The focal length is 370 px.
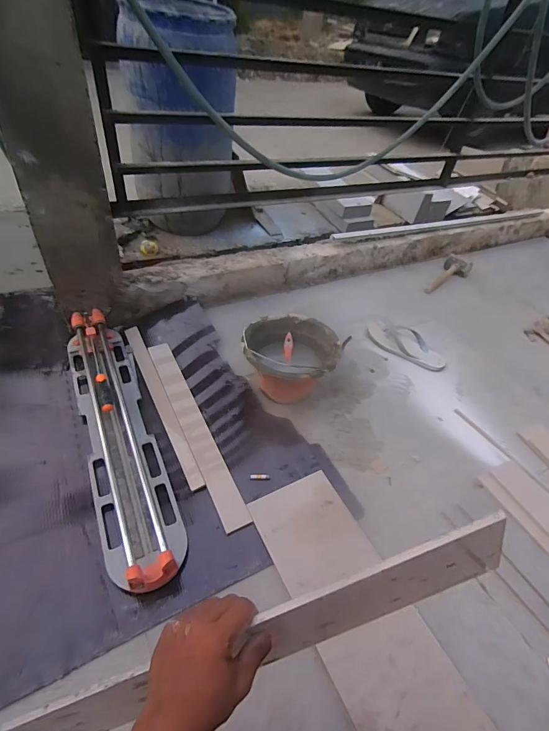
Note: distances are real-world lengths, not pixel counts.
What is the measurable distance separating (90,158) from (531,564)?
4.268 ft

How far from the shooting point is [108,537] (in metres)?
0.715

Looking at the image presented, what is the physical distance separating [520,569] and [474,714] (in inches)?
10.93

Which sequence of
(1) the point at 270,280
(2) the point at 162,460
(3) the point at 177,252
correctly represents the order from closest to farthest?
1. (2) the point at 162,460
2. (1) the point at 270,280
3. (3) the point at 177,252

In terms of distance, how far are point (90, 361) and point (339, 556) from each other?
2.468ft

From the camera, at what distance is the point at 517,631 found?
67.9cm

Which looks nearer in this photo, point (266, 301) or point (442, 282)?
point (266, 301)

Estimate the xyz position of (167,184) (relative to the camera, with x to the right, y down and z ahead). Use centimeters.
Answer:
(-49.3, -83.7, 172.3)

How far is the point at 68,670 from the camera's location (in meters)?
0.582

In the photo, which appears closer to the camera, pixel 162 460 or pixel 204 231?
pixel 162 460

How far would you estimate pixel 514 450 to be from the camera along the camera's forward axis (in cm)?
96.3

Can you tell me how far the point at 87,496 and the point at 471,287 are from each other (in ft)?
5.019

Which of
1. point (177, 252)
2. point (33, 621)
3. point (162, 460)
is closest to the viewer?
point (33, 621)

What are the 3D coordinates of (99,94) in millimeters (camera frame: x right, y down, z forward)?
(-402, -620, 852)

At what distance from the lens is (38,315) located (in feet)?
3.902

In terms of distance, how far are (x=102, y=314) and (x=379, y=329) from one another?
88.5 centimetres

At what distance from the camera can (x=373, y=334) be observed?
1.264 m

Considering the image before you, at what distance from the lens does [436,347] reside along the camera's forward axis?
1.278 metres

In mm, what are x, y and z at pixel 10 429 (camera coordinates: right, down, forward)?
(-641, 155, 905)

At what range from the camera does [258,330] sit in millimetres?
999

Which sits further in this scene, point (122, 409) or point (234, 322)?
point (234, 322)

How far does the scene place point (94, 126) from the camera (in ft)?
2.775

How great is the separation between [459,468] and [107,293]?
42.08 inches
